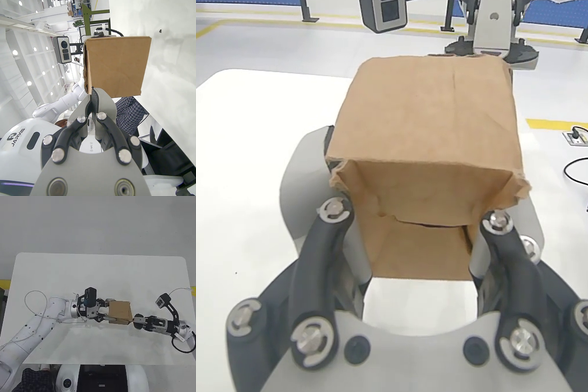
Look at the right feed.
**Tell me if the carton at (428, 121) would slide into a 1 in opening without touching the sides.
[A] Yes
[B] No**
B

**Give the depth of the carton at (428, 121) relative to the camera.
[A] 34 in
[B] 4 in
[C] 17 in
[D] 8 in**
B

**Determine the length of the carton at (428, 121).
[A] 7 in
[B] 4 in**
B

